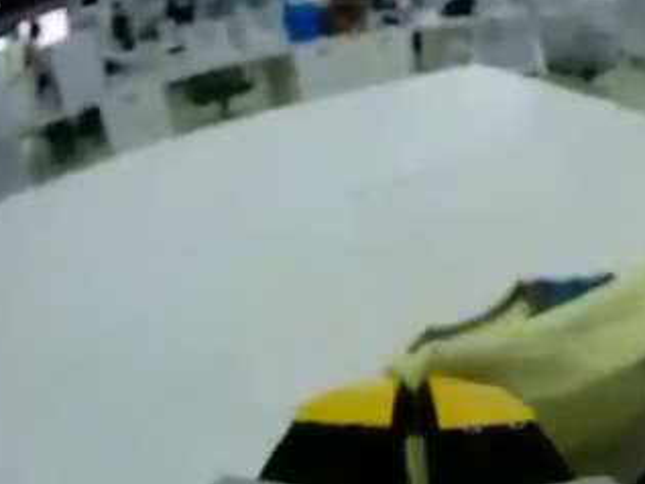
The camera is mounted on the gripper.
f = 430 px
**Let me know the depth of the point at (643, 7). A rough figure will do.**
3191 mm

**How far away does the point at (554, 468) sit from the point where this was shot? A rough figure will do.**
68 mm

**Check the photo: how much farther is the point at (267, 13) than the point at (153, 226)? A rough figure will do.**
1611 mm

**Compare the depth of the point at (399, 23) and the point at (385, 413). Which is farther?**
the point at (399, 23)

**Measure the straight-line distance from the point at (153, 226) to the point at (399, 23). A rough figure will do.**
2440 mm

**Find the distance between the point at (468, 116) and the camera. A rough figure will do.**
927 mm

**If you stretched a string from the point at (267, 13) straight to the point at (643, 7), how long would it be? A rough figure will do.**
4038 mm

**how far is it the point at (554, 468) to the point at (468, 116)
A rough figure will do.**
967 mm

